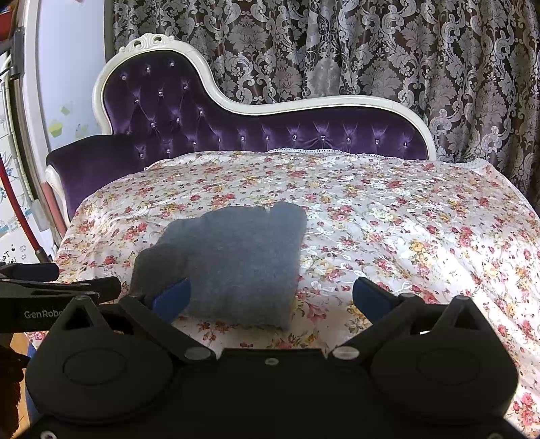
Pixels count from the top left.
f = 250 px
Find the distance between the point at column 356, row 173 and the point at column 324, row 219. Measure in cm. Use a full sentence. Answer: The vector from the point at column 356, row 173 to the point at column 324, row 219 has a length of 24.7 centimeters.
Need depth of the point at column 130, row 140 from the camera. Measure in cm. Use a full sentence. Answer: The depth of the point at column 130, row 140 is 78.7 centimeters.
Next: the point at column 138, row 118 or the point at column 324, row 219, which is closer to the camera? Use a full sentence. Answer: Of the point at column 138, row 118 and the point at column 324, row 219, the one in front from the camera's view is the point at column 324, row 219.
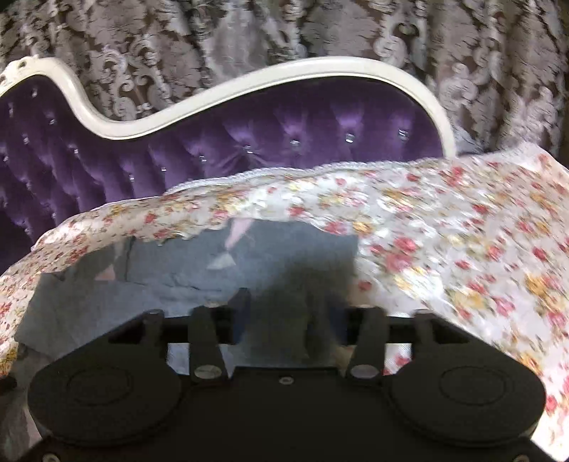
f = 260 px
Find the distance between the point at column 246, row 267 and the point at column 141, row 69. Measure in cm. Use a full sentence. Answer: The vector from the point at column 246, row 267 to the point at column 141, row 69 has a length of 50.9 centimeters.
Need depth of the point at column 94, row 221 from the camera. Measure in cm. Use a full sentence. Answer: The depth of the point at column 94, row 221 is 41.3 centimeters.
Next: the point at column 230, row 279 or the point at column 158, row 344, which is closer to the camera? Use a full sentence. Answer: Of the point at column 230, row 279 and the point at column 158, row 344, the one in front from the camera's view is the point at column 158, row 344.
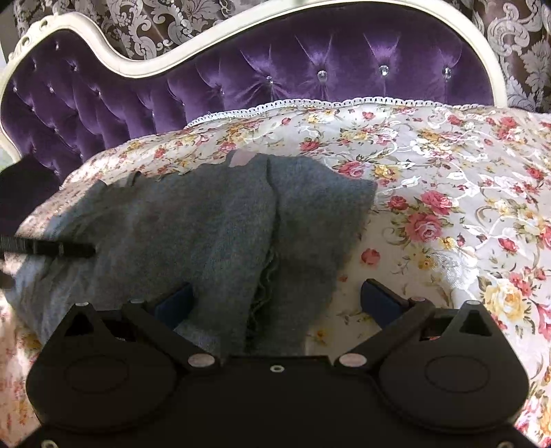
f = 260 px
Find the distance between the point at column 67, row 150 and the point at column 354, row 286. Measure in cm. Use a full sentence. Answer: The vector from the point at column 67, row 150 to the point at column 354, row 286 has a length of 76.9 centimeters.
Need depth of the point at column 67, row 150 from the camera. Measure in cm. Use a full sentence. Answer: The depth of the point at column 67, row 150 is 50.8 centimeters.
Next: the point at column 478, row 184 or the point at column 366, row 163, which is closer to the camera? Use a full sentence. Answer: Of the point at column 478, row 184 and the point at column 366, row 163, the one in front from the camera's view is the point at column 478, row 184.
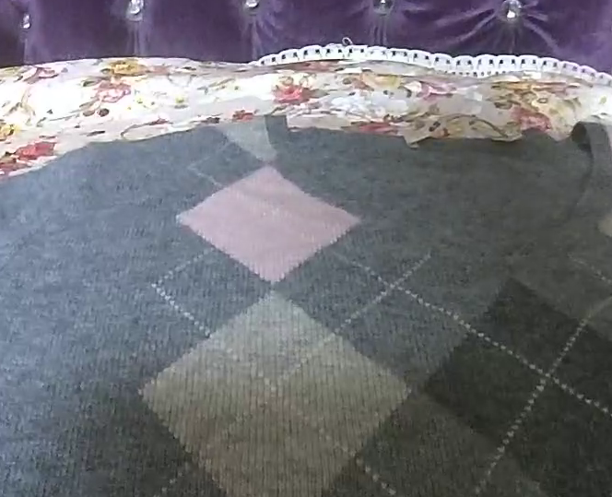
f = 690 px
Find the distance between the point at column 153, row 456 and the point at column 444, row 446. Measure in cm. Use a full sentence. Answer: The vector from the point at column 153, row 456 to the point at column 444, row 446 has a length of 6.6 centimeters.
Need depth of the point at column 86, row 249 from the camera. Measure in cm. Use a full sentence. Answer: The depth of the point at column 86, row 249 is 22.5 centimeters.
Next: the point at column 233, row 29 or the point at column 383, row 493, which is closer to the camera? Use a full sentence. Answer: Of the point at column 233, row 29 and the point at column 383, row 493, the one in front from the camera's view is the point at column 383, row 493.
